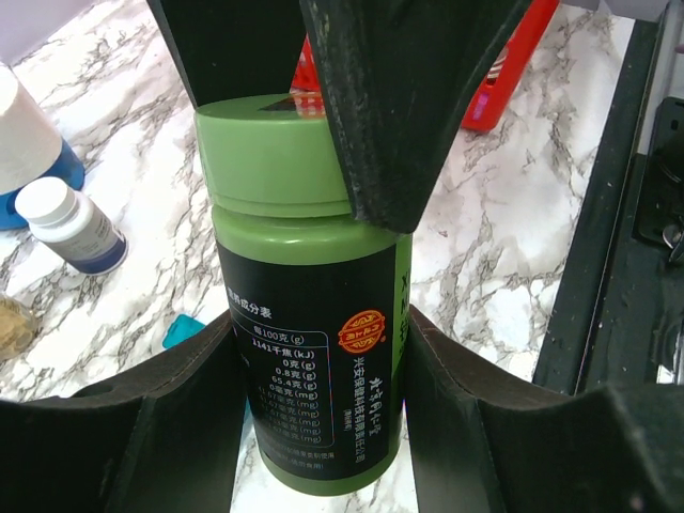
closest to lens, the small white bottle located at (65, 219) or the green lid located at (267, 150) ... The green lid.
